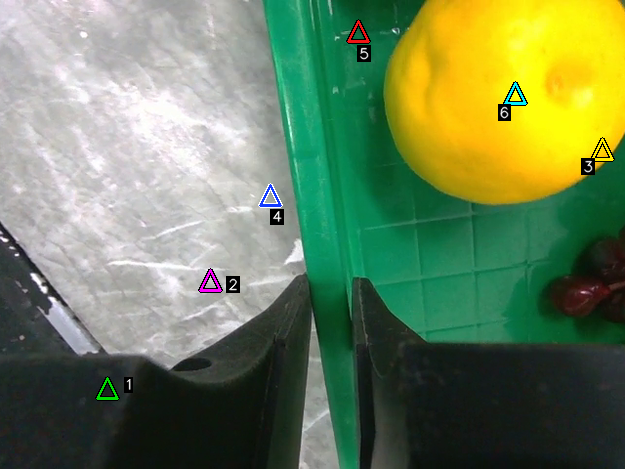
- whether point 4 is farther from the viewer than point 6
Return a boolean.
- True
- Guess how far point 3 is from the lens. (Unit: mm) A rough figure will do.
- 112 millimeters
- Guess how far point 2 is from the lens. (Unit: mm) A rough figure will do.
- 207 millimeters
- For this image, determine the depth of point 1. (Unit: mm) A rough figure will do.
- 33 millimeters
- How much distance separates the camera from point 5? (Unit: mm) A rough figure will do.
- 165 millimeters
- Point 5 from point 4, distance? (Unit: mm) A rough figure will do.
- 78 millimeters
